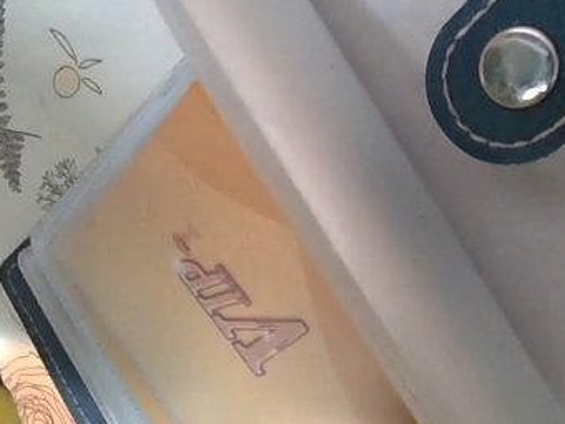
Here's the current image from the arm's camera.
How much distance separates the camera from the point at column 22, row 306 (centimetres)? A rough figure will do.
16 cm.
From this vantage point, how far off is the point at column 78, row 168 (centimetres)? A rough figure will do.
16 cm.
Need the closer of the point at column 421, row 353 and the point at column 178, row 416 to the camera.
The point at column 421, row 353.
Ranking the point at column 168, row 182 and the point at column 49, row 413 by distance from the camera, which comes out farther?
The point at column 49, row 413.
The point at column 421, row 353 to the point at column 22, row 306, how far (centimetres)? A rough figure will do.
12 cm.
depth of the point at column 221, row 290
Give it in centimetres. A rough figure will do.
13 cm.
